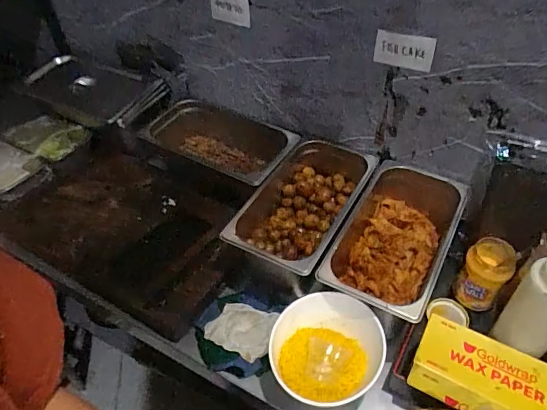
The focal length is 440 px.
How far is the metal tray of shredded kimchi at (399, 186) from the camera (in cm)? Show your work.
Endpoints: (424, 169), (365, 302)
Real size ~ 26.3 cm
Size in the image = sqrt((424 - 365)**2 + (302 - 169)**2) = 145 px
Distance from the camera = focal length * real size / size in the image = 440 * 26.3 / 145 = 79.8 cm
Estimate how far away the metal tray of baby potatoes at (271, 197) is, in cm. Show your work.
Endpoints: (333, 143), (262, 258)
Real size ~ 26.0 cm
Size in the image = sqrt((333 - 262)**2 + (258 - 143)**2) = 135 px
Distance from the camera = focal length * real size / size in the image = 440 * 26.0 / 135 = 84.7 cm
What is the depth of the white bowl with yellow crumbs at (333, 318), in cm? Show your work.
Endpoints: (268, 351), (386, 351)
Real size ~ 18.3 cm
Size in the image = 386 - 268 = 118 px
Distance from the camera = focal length * real size / size in the image = 440 * 18.3 / 118 = 68.2 cm
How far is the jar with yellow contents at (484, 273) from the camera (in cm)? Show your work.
Endpoints: (500, 238), (469, 309)
Real size ~ 13.3 cm
Size in the image = sqrt((500 - 469)**2 + (309 - 238)**2) = 77 px
Distance from the camera = focal length * real size / size in the image = 440 * 13.3 / 77 = 76.0 cm
